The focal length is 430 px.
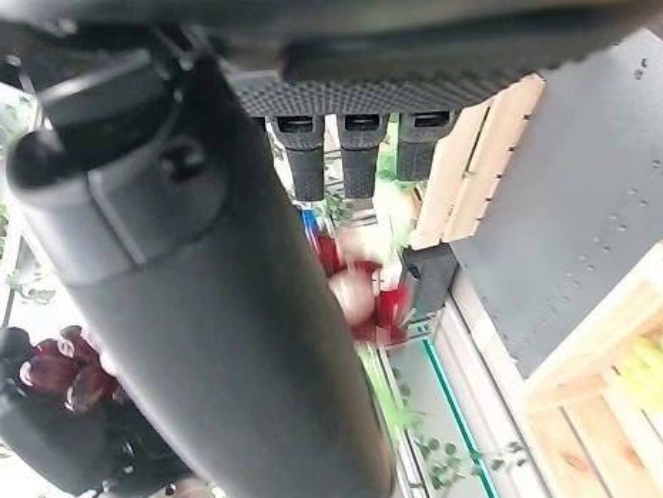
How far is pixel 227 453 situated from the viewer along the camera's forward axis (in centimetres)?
6.7

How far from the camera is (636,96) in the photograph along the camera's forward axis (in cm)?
45.5

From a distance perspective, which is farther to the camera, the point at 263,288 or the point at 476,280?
the point at 476,280

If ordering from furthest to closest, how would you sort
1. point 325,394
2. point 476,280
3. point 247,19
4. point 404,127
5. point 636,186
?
point 476,280, point 636,186, point 404,127, point 325,394, point 247,19

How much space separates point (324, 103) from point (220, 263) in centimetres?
5.0

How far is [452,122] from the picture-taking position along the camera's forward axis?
126 millimetres

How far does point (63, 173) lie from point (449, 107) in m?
0.074

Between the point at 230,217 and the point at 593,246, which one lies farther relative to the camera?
the point at 593,246

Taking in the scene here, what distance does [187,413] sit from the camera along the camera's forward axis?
6.2 cm

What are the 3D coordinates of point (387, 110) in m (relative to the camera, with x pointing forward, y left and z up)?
(0.096, -0.012, 0.031)

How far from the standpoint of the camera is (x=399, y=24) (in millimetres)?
50

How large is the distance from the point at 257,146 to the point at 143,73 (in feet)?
0.054

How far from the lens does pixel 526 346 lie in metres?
0.787

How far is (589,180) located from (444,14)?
22.82 inches

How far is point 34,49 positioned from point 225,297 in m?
0.036

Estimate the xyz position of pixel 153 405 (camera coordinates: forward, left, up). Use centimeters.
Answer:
(6.3, 2.6, -2.3)

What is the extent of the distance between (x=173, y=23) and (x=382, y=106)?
0.177ft

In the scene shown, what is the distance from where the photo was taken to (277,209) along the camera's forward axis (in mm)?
61

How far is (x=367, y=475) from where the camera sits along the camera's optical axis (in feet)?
0.265

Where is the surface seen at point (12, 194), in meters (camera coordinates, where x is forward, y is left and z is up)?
(0.047, 0.037, 0.006)

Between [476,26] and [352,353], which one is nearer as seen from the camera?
[476,26]

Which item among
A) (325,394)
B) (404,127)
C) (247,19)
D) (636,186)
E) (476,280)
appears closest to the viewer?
(247,19)

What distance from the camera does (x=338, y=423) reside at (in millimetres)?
73
